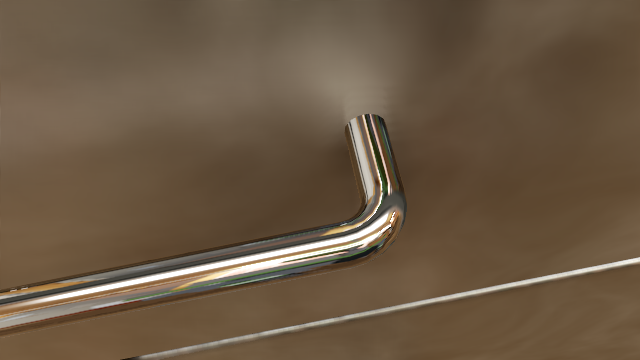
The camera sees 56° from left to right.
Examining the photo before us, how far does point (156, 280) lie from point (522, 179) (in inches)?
4.97

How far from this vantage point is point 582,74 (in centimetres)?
16.6

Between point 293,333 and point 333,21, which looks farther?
point 293,333

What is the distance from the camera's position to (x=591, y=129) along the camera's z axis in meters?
0.187

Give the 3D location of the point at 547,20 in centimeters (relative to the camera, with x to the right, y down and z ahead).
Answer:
(5.6, -4.0, 14.9)

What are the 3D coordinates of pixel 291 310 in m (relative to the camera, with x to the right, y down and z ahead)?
(-0.012, 0.057, 0.260)

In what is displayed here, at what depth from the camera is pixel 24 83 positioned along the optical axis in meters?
0.140

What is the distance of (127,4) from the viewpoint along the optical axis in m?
0.127

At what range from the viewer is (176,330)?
25.8cm

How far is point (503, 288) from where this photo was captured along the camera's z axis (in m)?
0.277

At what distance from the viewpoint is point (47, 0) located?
12.4 cm

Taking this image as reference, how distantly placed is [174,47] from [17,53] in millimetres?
34

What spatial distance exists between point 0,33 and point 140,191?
6.3cm

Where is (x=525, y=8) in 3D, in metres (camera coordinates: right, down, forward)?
(0.050, -0.041, 0.144)

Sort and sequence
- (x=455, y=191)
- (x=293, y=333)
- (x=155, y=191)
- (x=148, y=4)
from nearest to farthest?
(x=148, y=4)
(x=155, y=191)
(x=455, y=191)
(x=293, y=333)

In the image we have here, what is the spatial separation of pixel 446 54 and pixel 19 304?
0.122 m

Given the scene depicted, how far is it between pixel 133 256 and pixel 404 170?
0.097m

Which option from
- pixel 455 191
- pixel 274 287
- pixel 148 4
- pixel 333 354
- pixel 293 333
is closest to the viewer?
pixel 148 4

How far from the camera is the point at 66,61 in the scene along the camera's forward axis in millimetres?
137

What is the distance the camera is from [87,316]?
14.7cm

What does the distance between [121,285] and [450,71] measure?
0.326ft

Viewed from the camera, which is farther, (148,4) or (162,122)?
(162,122)

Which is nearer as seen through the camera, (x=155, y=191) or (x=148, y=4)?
(x=148, y=4)
